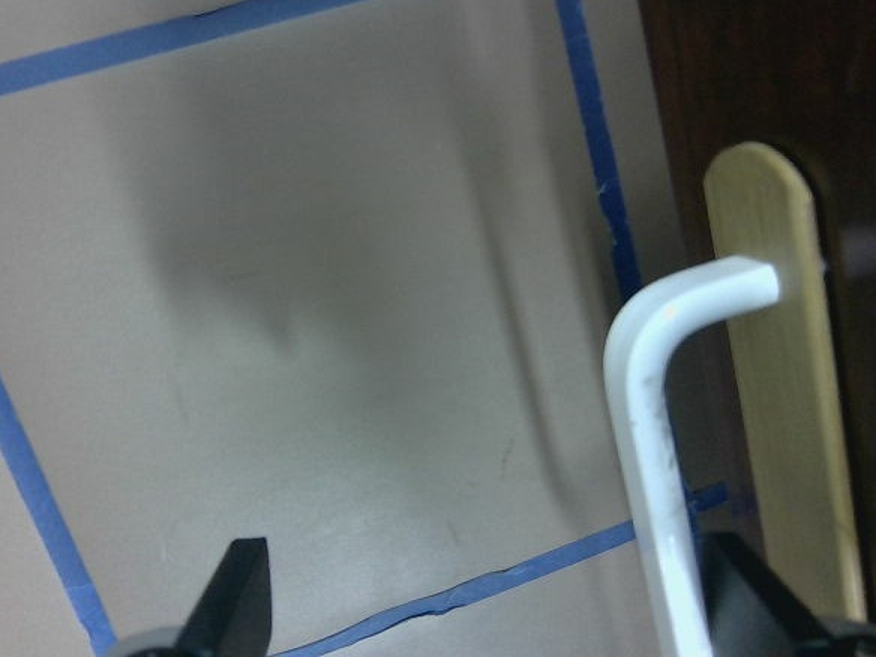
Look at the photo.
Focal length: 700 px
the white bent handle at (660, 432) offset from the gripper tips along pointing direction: 1 centimetre
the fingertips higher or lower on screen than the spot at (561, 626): higher
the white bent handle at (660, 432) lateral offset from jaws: 4 centimetres right
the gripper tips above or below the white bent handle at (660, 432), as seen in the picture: below
